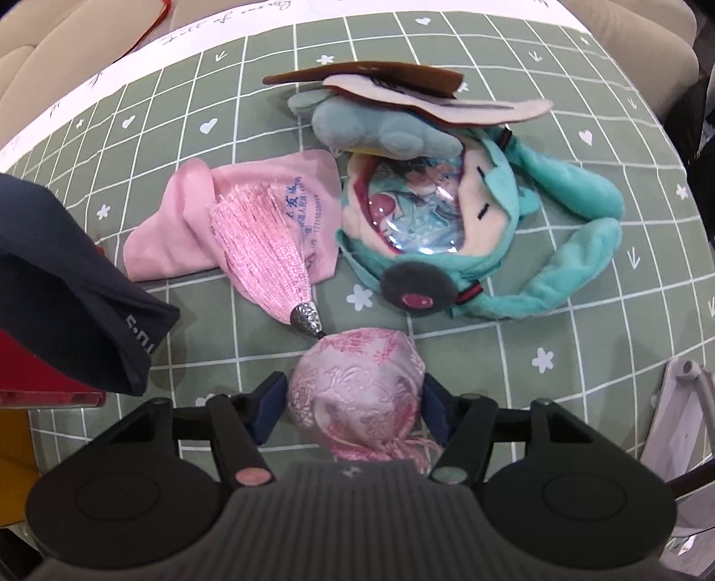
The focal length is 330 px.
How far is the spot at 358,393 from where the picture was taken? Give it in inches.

4.7 in.

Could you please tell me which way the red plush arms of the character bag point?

The plush arms are actually teal rather than red, and they extend to the right.

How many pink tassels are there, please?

Just one.

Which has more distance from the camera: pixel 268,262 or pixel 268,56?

Pixel 268,56.

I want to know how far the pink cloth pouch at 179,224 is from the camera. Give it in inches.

6.9 in.

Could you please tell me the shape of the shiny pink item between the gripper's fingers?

It looks roughly round.

